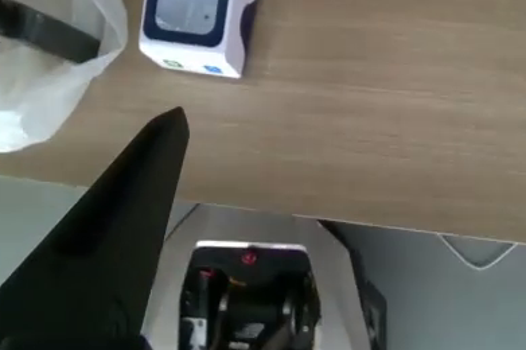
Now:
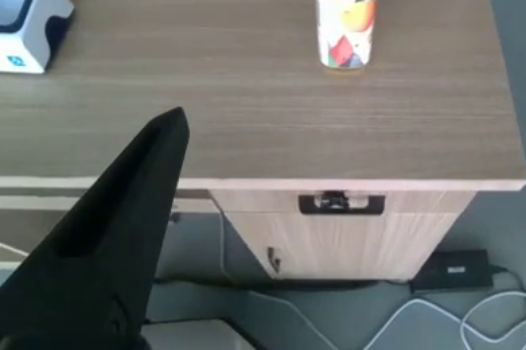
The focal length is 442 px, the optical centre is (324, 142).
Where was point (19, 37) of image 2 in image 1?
[221, 51]
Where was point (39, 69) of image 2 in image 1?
[235, 74]
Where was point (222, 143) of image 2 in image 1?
[456, 191]
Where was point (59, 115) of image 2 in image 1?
[266, 137]
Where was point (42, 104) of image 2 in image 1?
[245, 121]
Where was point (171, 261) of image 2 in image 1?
hidden
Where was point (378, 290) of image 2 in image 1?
hidden
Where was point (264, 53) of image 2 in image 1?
[506, 66]
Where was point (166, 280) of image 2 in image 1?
hidden
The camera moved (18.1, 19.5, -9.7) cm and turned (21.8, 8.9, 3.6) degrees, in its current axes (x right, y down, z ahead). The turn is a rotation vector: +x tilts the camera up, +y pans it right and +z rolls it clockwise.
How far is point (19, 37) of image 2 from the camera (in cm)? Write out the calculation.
In image 1: (221, 51)
Lens distortion: small
With the camera's turn undone = (221, 51) rotated by (-21.8, -8.9, -3.6) degrees = (144, 231)
Disparity in y = 231 - 37 = 194 px
Pixels from centre = 231 - 142 = 89 px
Depth = (focal length * move down - pixels from centre * move ahead) / disparity = (442 * 19.5 - 89 * (-9.7)) / 194 = (8619 - (-863.3)) / 194 = 9482.3 / 194 = 48.9 cm
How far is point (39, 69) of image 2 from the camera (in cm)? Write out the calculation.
In image 1: (235, 74)
Lens distortion: small
With the camera's turn undone = (235, 74) rotated by (-21.8, -8.9, -3.6) degrees = (159, 254)
Disparity in y = 254 - 69 = 185 px
Pixels from centre = 254 - 142 = 112 px
Depth = (focal length * move down - pixels from centre * move ahead) / disparity = (442 * 19.5 - 112 * (-9.7)) / 185 = (8619 - (-1086.4)) / 185 = 9705.4 / 185 = 52.5 cm
